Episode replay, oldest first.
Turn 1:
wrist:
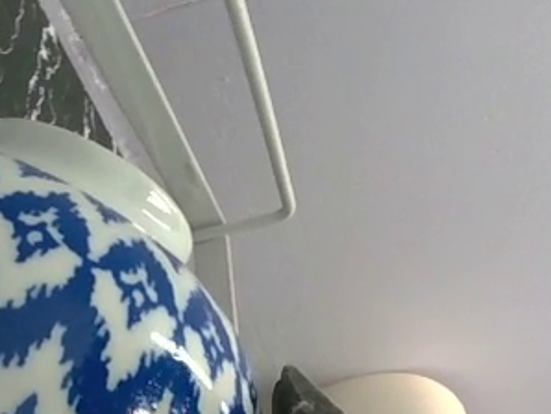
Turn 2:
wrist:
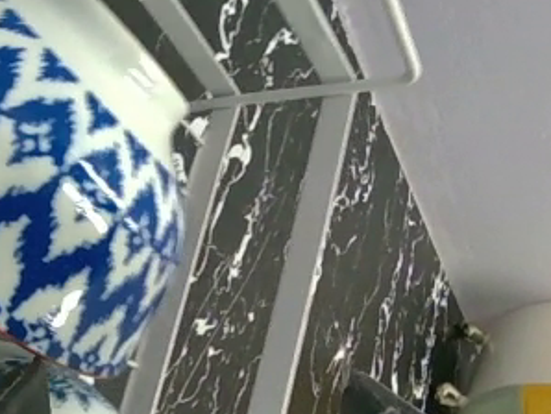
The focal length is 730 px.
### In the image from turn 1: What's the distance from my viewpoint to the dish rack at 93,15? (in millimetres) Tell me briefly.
Looks like 201 millimeters.

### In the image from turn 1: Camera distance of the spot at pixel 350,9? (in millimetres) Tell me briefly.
Estimated at 515 millimeters.

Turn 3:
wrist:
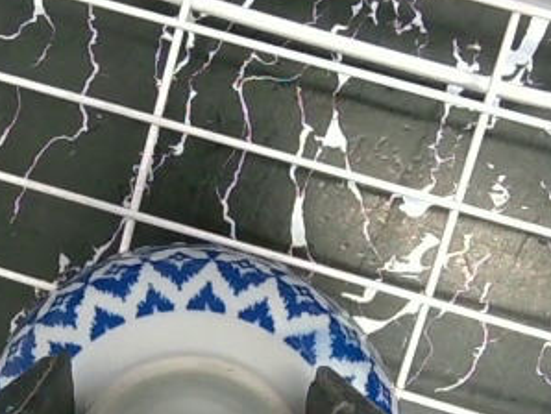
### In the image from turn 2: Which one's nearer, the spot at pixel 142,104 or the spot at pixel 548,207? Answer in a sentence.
The spot at pixel 142,104 is the nearer one.

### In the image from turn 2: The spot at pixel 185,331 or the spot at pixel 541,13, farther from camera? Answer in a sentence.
The spot at pixel 541,13 is the farther one.

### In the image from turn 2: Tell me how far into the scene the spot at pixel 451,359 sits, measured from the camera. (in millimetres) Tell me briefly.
Approximately 871 millimeters.

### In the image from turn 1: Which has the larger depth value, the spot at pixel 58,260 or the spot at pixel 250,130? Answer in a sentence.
The spot at pixel 250,130 sits farther back.

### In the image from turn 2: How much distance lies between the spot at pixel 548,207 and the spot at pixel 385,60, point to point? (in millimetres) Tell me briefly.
Around 234 millimeters, point to point.

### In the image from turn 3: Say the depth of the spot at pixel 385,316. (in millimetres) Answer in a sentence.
It's 245 millimeters away.

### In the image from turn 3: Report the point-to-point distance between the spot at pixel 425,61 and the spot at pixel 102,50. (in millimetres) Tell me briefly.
About 105 millimeters.

